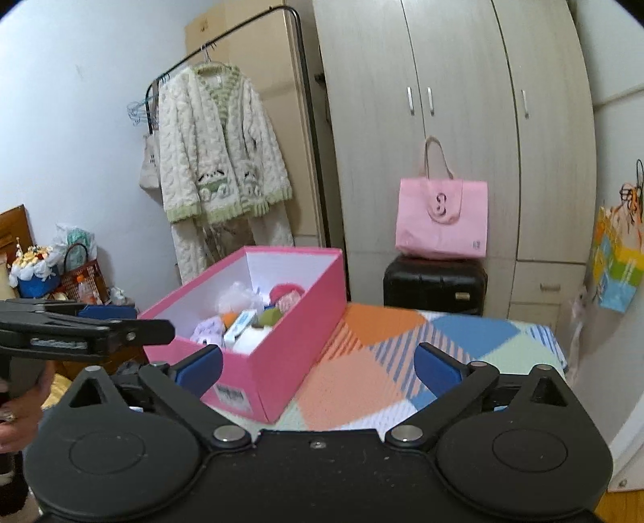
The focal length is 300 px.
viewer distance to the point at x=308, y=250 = 20.3 in.
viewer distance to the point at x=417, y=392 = 13.1 in.
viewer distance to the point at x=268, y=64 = 43.6 in.
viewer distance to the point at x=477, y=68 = 28.8 in.
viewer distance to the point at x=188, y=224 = 39.9 in.
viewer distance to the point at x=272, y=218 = 52.8 in.
